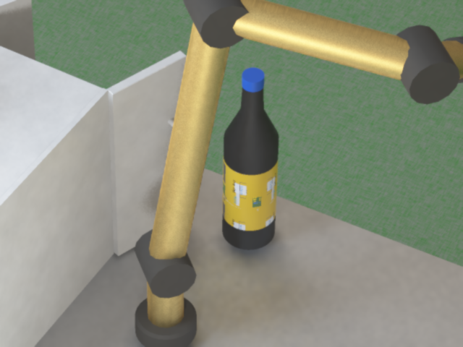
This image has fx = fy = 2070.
Looking at this photo, what's the depth of the surface at (x=247, y=76), in meters? Format: JSON
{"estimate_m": 2.76}
Who is nearer to the camera, the bottle at (x=250, y=170) or the surface at (x=372, y=100)? Format: JSON
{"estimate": "bottle at (x=250, y=170)"}
Is the surface at (x=171, y=283) less than 2m out from the lens? Format: JSON
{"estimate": false}
How big is the depth gap between the surface at (x=352, y=180) and the surface at (x=169, y=342), in meters? Format: JSON
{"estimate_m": 1.31}
